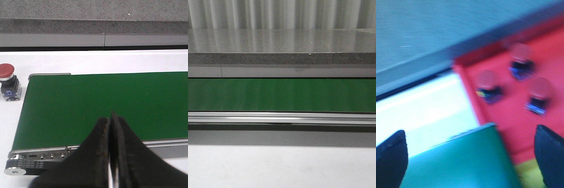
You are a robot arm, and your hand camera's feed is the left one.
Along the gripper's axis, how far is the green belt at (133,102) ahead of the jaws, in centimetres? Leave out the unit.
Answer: 21.8
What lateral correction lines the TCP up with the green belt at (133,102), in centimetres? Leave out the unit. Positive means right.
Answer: 4.6
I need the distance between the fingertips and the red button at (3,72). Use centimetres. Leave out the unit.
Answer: 32.3
